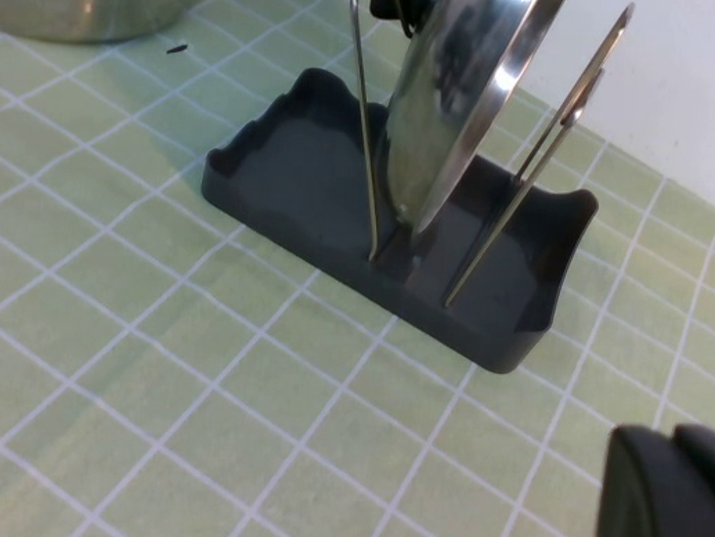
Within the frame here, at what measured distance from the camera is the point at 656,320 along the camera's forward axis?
520 mm

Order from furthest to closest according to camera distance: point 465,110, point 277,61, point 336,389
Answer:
1. point 277,61
2. point 336,389
3. point 465,110

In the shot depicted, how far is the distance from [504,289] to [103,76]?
27.3 cm

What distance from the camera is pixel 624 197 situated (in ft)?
1.959

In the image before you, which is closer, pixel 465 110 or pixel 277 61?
pixel 465 110

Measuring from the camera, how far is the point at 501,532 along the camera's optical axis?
38.7cm

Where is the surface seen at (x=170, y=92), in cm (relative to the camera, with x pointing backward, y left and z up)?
(-51.7, 11.6, 10.9)

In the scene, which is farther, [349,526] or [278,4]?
[278,4]

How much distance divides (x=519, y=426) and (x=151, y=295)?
196 millimetres

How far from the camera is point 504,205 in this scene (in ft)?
1.738

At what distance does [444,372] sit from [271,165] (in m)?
0.163

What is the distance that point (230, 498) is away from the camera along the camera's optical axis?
354mm

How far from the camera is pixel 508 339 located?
43.0cm

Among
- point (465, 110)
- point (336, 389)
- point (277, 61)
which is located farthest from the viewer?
point (277, 61)

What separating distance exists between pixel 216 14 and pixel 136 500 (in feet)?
1.216

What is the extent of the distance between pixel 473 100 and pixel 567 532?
0.684 ft

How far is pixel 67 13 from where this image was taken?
0.500 metres

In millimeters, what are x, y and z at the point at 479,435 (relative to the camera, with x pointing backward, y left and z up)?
(-418, -60, -82)

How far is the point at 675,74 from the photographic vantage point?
1.946 feet

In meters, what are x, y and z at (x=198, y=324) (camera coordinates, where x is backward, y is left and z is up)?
(-0.406, 0.077, -0.027)

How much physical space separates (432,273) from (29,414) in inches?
9.11

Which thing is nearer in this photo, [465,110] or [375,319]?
[465,110]

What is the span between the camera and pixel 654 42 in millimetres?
589
